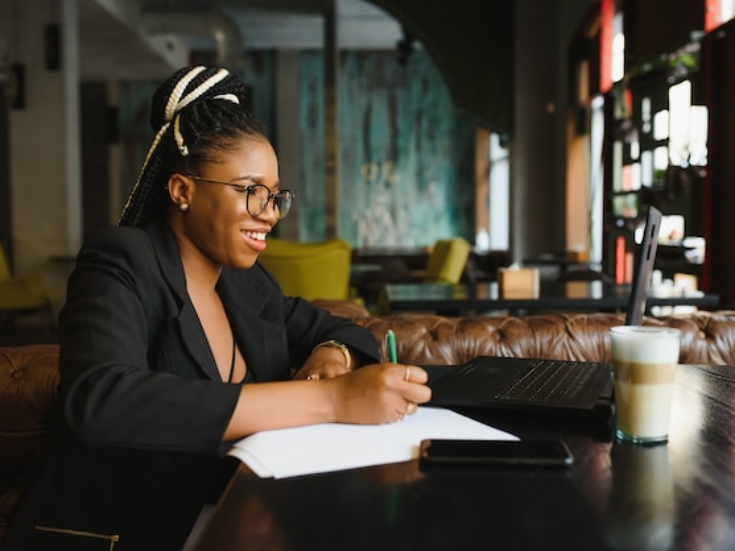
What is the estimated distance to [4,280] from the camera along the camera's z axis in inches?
284

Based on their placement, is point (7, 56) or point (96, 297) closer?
point (96, 297)

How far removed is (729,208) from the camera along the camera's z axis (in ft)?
13.7

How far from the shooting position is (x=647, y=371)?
0.97m

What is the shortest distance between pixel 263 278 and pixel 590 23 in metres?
6.09

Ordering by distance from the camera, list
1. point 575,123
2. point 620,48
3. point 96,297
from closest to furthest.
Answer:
1. point 96,297
2. point 620,48
3. point 575,123

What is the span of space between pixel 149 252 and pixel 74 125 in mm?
7615

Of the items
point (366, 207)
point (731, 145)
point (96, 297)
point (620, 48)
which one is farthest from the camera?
point (366, 207)

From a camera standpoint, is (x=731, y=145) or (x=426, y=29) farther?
(x=426, y=29)

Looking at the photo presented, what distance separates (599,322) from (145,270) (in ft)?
4.37

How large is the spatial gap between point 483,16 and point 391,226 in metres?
4.55

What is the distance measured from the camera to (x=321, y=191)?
12234 millimetres

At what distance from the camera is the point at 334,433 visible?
0.99 metres

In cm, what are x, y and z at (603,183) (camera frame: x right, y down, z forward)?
(193, -75, 648)

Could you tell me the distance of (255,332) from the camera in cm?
141

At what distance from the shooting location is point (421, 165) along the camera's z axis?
12.3 meters

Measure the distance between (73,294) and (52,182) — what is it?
754 cm

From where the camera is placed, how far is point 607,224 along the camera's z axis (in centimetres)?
640

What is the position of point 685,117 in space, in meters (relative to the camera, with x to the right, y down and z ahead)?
(1.83, -0.91, 4.56)

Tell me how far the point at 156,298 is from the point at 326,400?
1.20 feet

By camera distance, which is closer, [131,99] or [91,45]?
[91,45]

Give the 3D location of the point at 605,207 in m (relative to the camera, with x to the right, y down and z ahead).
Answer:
(1.94, -0.55, 6.47)

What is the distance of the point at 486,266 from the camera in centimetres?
876
